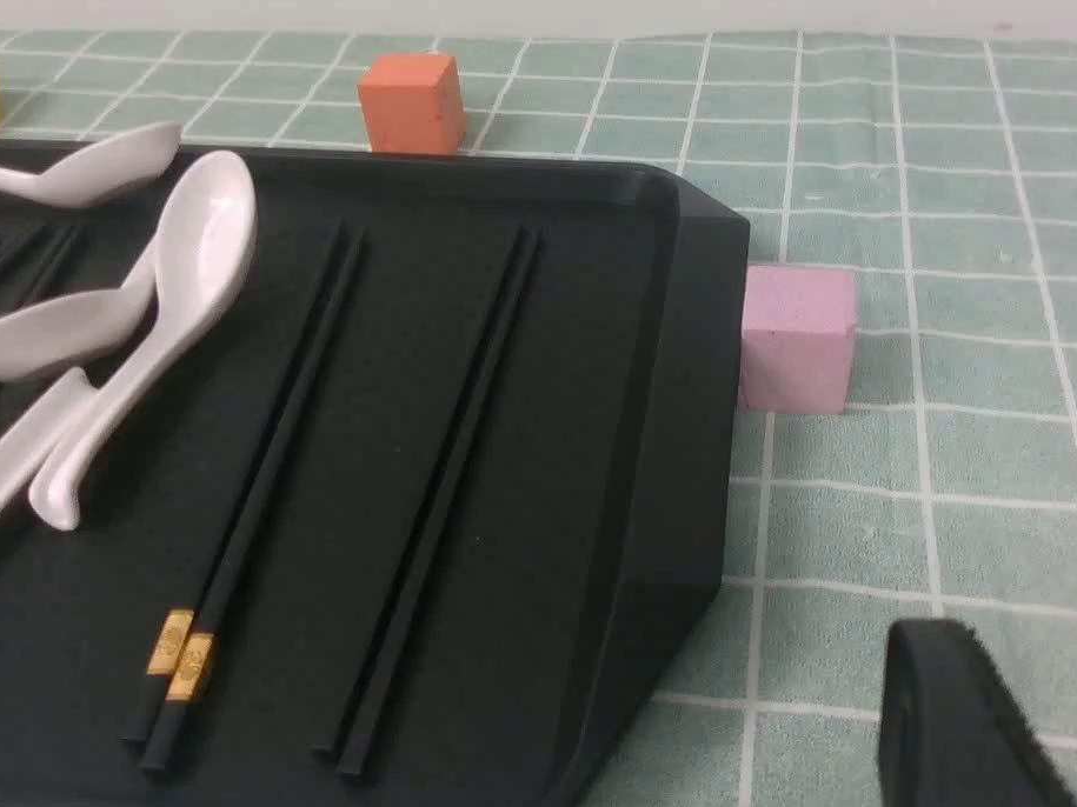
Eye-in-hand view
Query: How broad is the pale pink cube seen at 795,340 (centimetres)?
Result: Approximately 3.6 cm.
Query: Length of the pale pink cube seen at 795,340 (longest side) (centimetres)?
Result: Approximately 5.1 cm.
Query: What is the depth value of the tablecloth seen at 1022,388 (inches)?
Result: Approximately 14.8 in.
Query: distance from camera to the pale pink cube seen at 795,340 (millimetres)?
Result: Approximately 350 mm.
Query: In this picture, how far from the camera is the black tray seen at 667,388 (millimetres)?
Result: Approximately 332 mm.
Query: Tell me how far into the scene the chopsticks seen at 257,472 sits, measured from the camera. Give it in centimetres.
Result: Approximately 35.1 cm.
